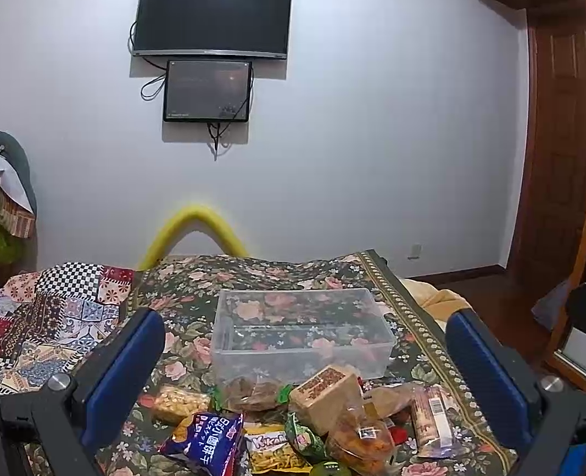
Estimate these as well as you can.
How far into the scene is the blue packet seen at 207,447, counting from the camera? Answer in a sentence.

Its depth is about 294 millimeters.

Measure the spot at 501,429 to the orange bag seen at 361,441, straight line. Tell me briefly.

Just about 265 millimeters.

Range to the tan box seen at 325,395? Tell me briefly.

About 338 millimeters.

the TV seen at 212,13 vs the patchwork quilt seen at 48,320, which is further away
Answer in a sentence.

The TV is the more distant one.

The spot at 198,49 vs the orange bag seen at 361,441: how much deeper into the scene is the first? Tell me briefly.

Approximately 1007 millimeters.

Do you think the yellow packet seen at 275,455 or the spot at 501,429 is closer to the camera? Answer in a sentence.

The closer one is the spot at 501,429.

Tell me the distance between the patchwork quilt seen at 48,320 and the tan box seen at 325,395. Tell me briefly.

885 millimeters

